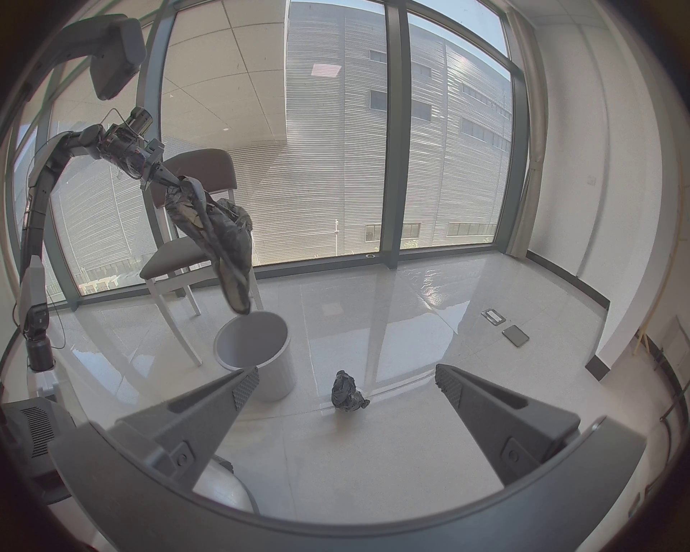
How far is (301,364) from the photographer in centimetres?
67.2

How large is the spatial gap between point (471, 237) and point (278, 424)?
210.3cm

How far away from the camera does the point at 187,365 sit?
1.938 ft

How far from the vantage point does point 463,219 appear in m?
1.52

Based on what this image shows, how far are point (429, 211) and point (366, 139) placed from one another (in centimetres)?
73.3

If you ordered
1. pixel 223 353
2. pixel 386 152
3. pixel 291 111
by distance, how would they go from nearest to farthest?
pixel 223 353 → pixel 291 111 → pixel 386 152

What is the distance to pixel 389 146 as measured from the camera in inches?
41.03

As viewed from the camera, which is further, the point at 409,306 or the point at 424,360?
the point at 409,306

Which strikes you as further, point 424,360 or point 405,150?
point 405,150

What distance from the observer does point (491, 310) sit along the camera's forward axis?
0.90m

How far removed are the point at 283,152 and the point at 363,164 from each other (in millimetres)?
512

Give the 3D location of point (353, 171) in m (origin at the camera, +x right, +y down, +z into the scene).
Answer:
(0.059, -0.675, 1.106)

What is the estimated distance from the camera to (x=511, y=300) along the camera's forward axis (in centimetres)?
97.6

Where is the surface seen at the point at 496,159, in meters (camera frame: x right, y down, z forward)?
(1.483, -1.132, 1.297)

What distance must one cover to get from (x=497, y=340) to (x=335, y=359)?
777mm

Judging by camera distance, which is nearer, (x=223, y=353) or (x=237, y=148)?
(x=223, y=353)

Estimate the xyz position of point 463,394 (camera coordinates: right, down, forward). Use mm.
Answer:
(53, 53, 66)

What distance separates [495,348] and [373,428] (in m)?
0.66

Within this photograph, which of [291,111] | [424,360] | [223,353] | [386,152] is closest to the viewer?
[223,353]

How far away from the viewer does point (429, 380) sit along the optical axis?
59.6cm

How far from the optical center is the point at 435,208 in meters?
1.38

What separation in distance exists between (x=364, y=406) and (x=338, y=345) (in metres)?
0.30

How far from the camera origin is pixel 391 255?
128.4 centimetres
